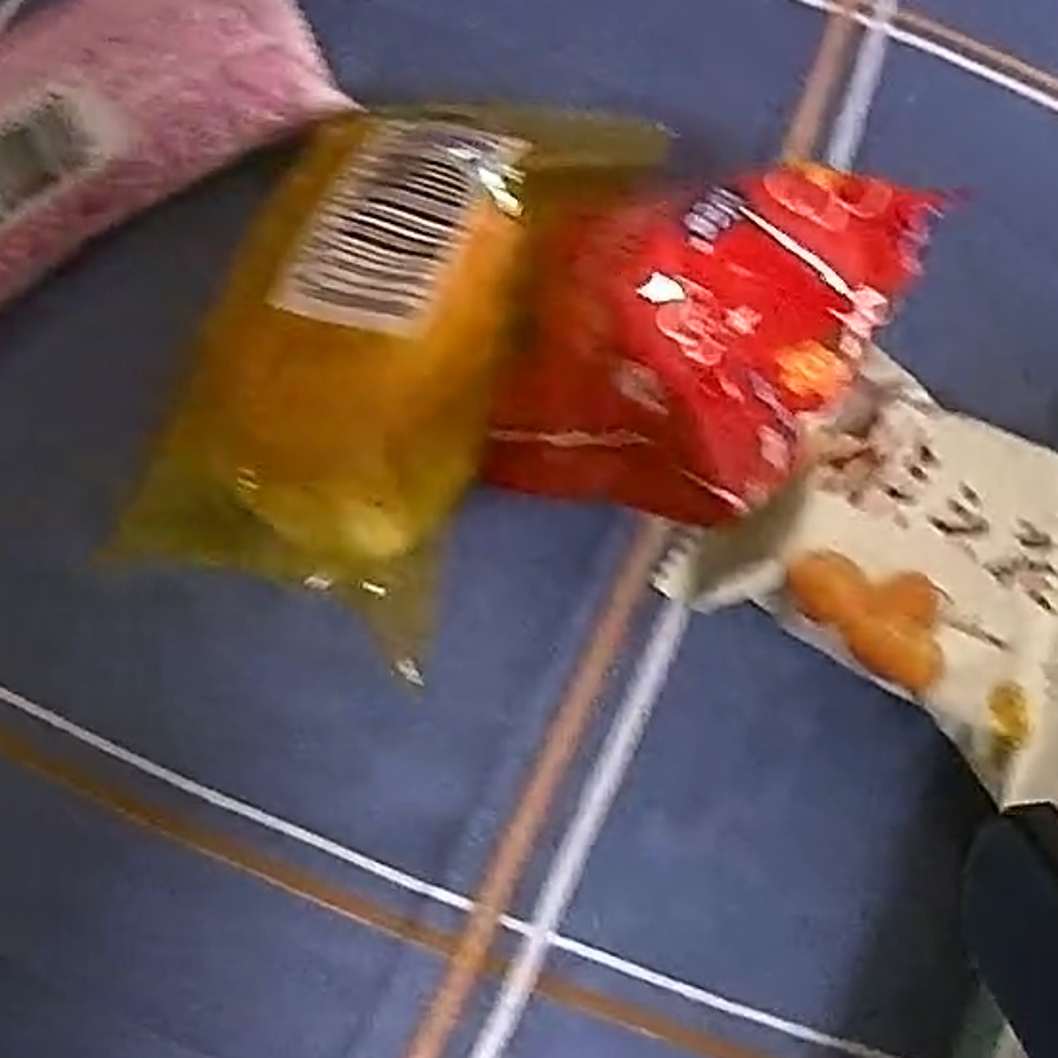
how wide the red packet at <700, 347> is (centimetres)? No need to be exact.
5 cm.
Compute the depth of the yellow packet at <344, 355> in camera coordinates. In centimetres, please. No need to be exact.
17 cm.
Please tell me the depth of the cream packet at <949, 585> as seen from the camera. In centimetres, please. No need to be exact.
18 cm.
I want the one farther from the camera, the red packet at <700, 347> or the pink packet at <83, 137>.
The pink packet.
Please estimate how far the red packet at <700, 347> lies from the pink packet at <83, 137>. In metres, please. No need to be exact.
0.12 m.
